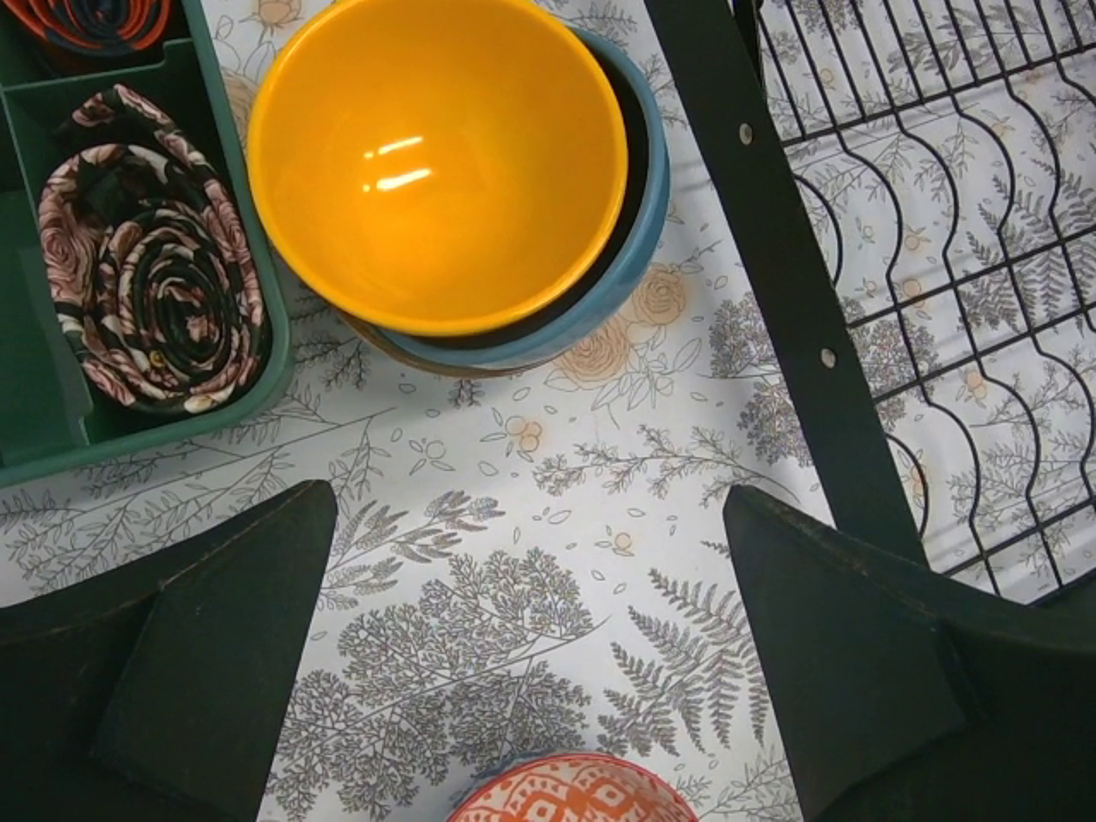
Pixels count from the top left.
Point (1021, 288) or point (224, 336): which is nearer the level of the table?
point (1021, 288)
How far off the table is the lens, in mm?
293
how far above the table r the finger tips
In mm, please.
146
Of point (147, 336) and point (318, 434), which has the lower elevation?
point (318, 434)
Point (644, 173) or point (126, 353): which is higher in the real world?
point (644, 173)
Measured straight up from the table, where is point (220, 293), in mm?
41
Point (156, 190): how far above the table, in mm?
51
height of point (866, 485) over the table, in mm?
80
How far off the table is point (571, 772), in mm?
17
